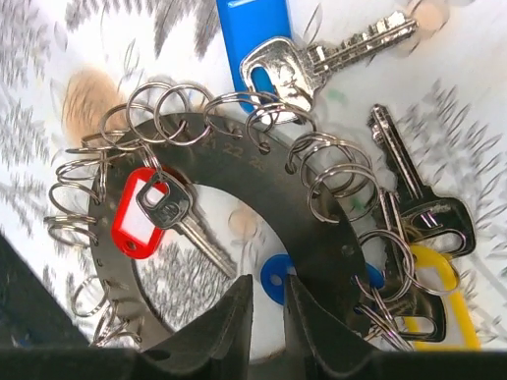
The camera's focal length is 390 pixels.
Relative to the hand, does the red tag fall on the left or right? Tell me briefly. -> It's left for the red tag.
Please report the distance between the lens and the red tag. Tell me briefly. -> It's roughly 17.2 centimetres from the lens.
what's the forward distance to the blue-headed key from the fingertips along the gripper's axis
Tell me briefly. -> Roughly 4.8 centimetres.
